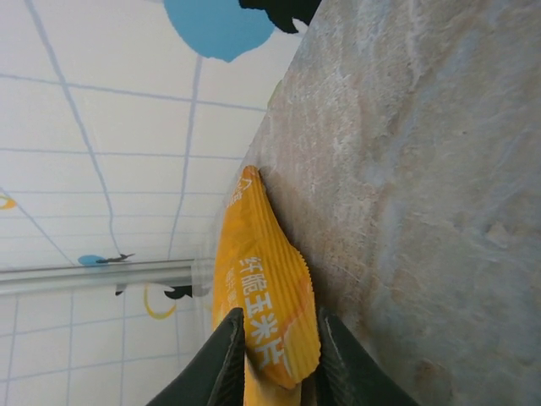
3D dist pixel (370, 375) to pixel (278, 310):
1.7 inches
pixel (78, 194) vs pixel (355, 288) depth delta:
8.4 inches
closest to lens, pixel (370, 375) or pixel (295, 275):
pixel (370, 375)
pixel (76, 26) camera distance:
5.8 inches
